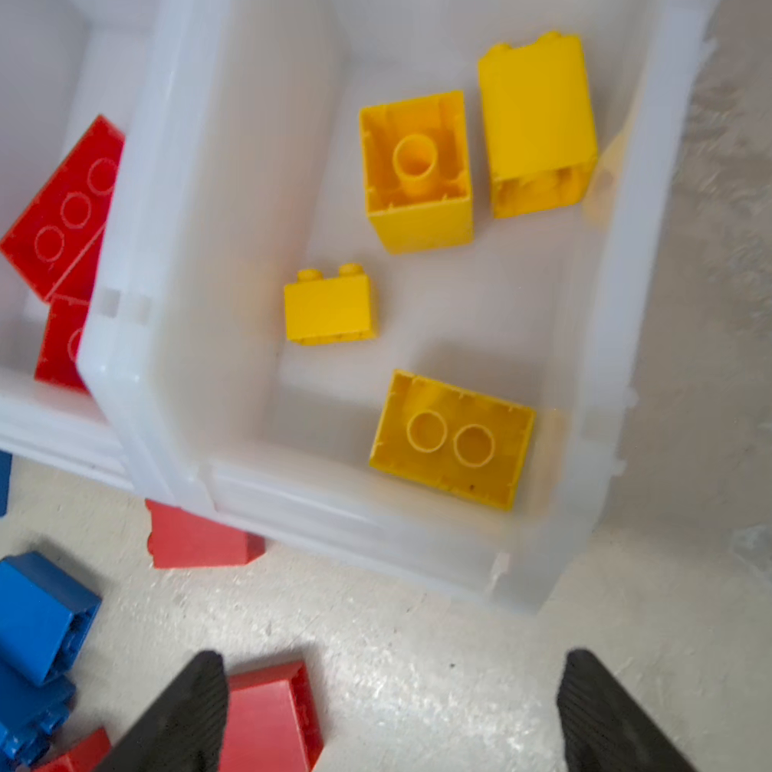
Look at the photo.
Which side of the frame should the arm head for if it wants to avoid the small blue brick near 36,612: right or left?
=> Right
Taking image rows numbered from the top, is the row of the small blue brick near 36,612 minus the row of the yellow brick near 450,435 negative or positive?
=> Positive
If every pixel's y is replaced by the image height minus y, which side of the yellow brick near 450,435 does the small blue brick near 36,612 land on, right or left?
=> Left
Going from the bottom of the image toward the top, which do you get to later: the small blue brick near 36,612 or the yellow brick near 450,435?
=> The yellow brick
